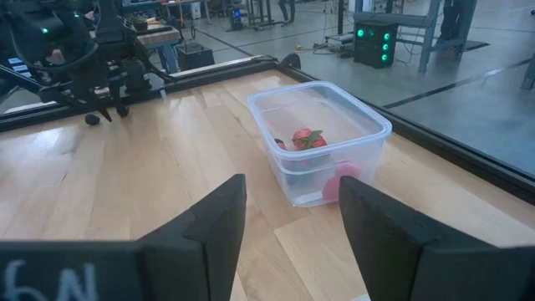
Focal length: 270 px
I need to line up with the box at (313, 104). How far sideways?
right 0.054 meters
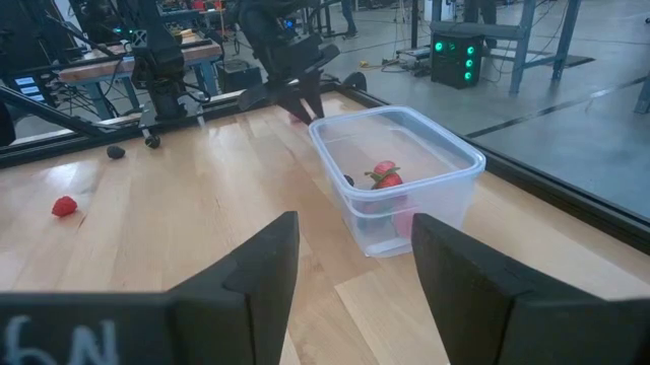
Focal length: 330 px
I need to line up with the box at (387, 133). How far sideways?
right 0.066 meters
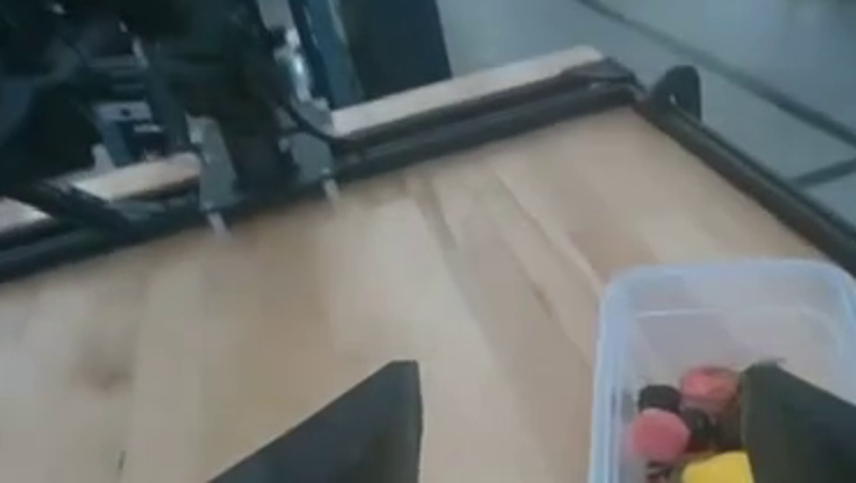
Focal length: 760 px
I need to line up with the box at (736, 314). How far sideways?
right 0.106 meters
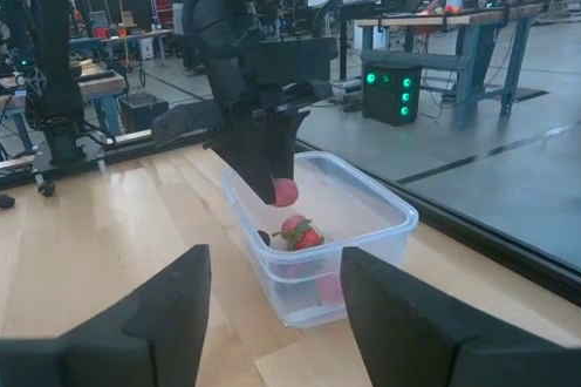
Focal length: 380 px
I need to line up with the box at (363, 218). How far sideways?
right 0.102 meters
